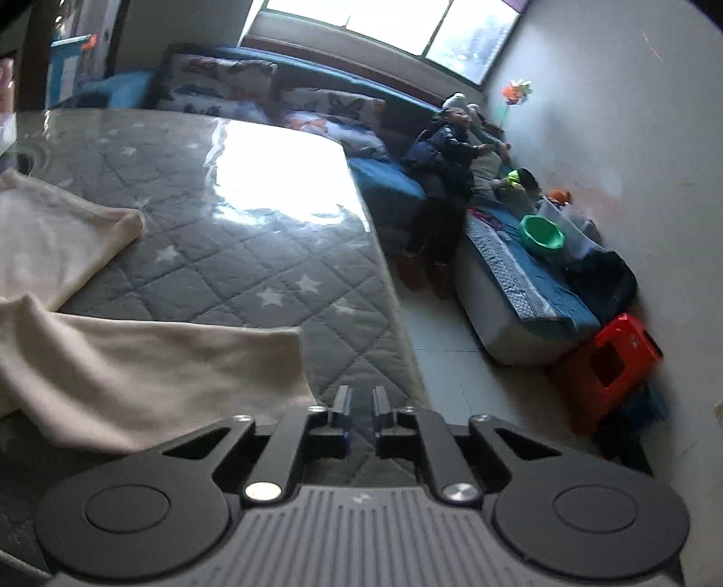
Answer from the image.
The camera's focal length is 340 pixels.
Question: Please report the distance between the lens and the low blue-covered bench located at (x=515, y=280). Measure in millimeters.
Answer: Roughly 1303mm

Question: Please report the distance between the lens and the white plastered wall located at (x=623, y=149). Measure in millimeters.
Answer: Roughly 1358mm

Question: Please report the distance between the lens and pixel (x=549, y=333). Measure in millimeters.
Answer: Roughly 1252mm

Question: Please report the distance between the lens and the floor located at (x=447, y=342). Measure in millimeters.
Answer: Roughly 1395mm

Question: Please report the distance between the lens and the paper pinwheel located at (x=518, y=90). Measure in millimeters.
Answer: Roughly 1824mm

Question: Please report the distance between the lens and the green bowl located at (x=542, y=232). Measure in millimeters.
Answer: Roughly 1583mm

